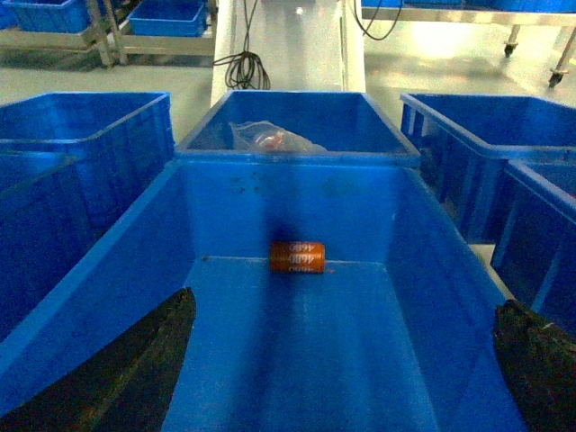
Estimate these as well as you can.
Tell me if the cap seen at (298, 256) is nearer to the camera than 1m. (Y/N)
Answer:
Y
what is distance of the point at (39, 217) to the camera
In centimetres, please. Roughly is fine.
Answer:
Roughly 44cm.
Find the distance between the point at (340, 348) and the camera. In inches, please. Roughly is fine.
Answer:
Around 16in.
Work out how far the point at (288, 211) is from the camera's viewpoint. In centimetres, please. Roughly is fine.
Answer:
That's 52cm.
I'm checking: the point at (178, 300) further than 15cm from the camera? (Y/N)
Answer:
N
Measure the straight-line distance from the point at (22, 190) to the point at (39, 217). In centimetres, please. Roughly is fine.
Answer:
Straight line: 4cm.
